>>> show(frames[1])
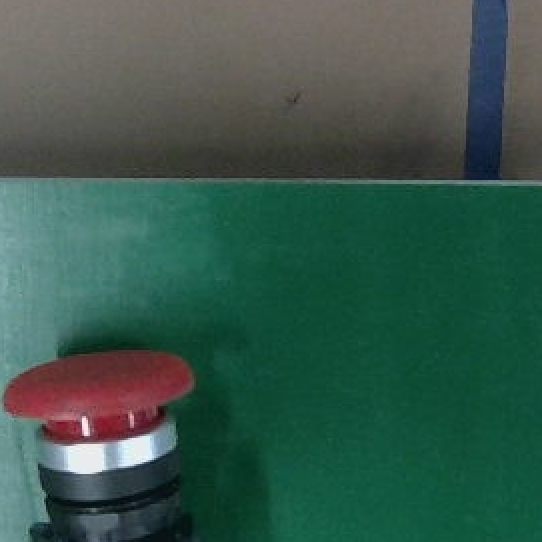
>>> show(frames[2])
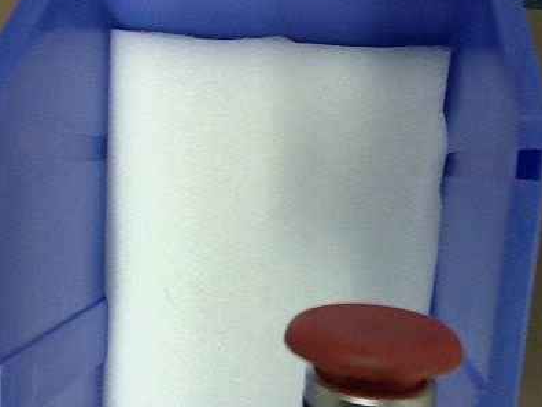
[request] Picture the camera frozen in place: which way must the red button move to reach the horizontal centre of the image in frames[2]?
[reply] left
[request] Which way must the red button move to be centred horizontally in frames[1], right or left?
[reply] right
